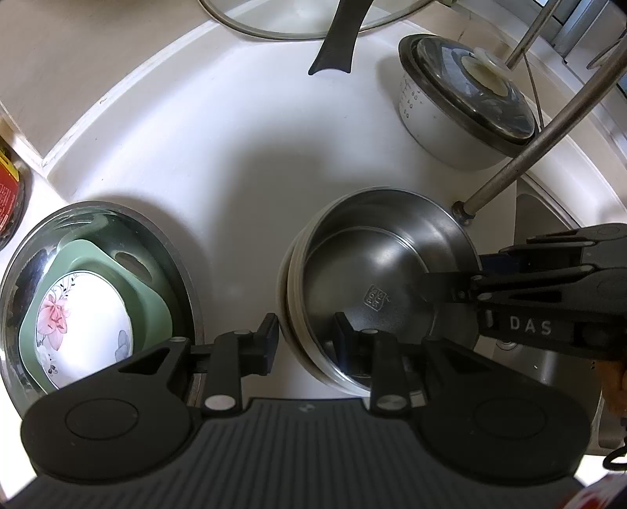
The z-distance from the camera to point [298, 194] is 25.8 cm.
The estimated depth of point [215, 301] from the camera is 21.4 cm.
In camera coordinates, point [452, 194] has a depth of 29.2 cm.
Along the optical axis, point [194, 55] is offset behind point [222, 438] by 21.8 cm.
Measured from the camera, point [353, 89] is 32.4 cm away.
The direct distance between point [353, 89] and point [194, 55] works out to 19.8 cm.
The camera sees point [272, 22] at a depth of 33.6 cm.
